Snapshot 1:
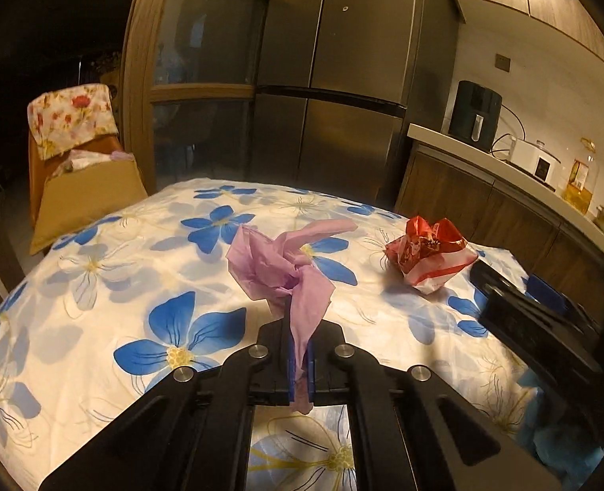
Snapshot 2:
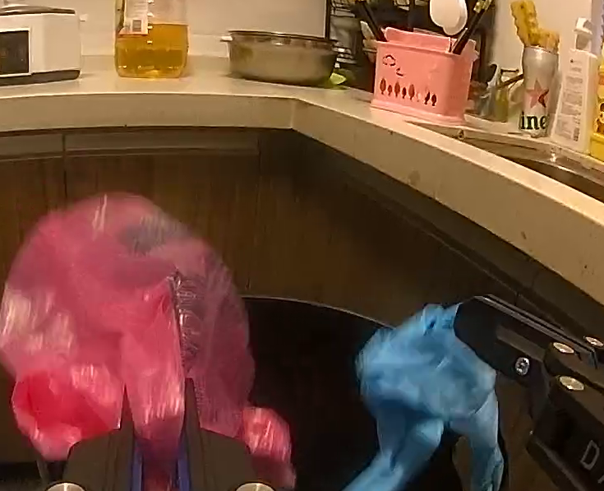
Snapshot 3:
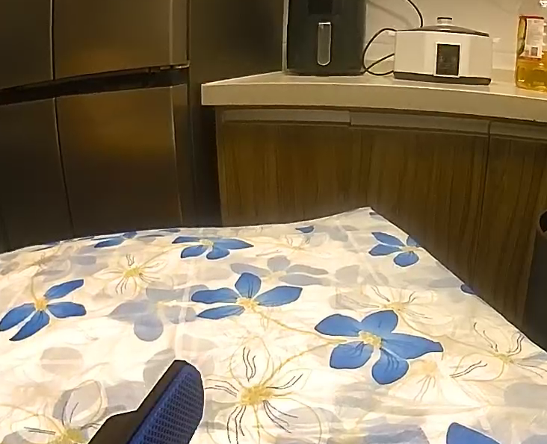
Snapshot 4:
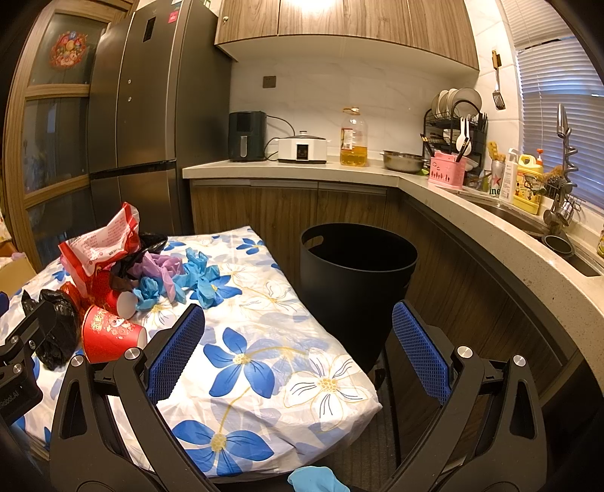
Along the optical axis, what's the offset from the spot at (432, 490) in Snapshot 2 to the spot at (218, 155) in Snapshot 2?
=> 49 centimetres
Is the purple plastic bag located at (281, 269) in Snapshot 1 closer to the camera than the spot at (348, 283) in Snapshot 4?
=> yes
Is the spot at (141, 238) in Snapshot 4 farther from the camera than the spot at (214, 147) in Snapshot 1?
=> no
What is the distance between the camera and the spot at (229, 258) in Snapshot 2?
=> 83 centimetres
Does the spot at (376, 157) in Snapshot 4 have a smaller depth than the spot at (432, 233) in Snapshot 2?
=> no
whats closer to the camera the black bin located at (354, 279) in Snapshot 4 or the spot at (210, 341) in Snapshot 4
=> the spot at (210, 341) in Snapshot 4
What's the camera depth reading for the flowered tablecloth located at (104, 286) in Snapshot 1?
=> 16 centimetres
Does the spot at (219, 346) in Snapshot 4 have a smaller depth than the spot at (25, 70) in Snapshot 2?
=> yes
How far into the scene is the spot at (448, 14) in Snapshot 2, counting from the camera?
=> 91 centimetres
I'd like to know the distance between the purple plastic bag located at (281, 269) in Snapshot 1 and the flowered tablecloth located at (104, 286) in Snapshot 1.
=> 17 centimetres
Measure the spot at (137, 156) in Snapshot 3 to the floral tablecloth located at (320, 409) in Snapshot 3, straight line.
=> 84 centimetres
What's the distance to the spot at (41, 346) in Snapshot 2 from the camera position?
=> 12 centimetres
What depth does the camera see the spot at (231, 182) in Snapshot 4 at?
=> 98 centimetres
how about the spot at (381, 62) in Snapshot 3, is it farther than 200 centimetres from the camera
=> no
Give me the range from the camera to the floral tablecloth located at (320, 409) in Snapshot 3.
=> 29 centimetres
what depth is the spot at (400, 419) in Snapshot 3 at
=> 27 centimetres
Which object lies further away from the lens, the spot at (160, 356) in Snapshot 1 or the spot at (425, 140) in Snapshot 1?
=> the spot at (425, 140) in Snapshot 1
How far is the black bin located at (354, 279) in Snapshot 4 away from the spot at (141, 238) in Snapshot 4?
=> 37 centimetres
